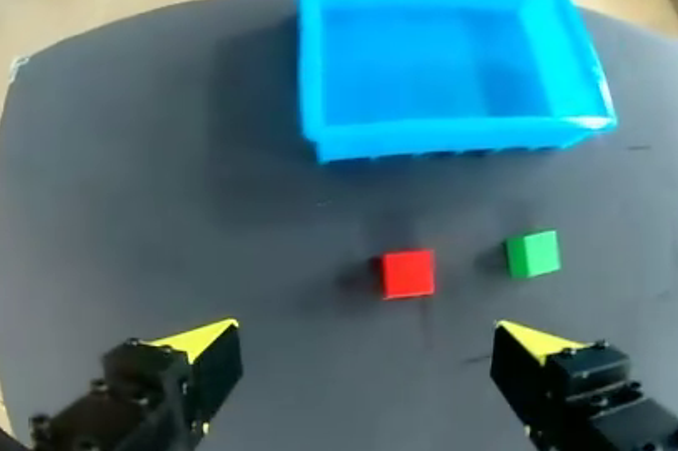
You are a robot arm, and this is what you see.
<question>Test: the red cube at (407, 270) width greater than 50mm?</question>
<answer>no</answer>
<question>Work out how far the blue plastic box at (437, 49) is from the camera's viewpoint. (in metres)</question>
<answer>0.286m</answer>
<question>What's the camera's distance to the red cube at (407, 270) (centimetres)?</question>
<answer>22.5cm</answer>
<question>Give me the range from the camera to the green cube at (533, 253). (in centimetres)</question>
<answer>23.1cm</answer>
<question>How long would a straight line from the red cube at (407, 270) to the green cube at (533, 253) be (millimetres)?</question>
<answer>95mm</answer>
